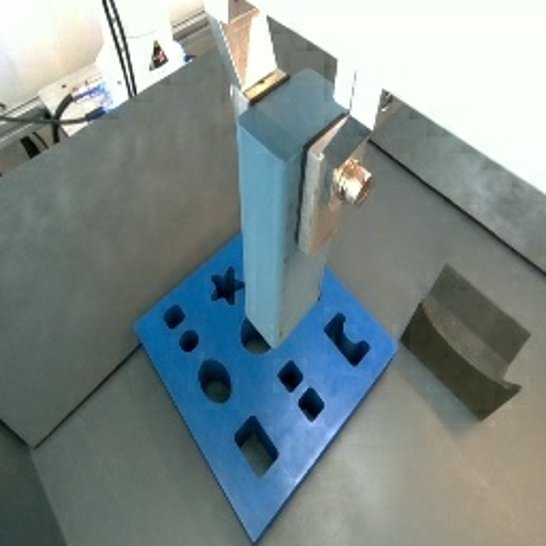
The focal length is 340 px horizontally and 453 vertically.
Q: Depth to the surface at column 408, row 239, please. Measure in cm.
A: Somewhere near 54.0 cm.
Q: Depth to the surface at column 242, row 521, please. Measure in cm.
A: Somewhere near 31.6 cm.
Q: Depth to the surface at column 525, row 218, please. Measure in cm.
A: Somewhere near 51.2 cm.
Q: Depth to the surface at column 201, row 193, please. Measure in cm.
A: Somewhere near 48.0 cm.
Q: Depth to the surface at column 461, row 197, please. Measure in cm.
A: Somewhere near 56.4 cm.
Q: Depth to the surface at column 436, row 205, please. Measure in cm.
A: Somewhere near 57.5 cm.
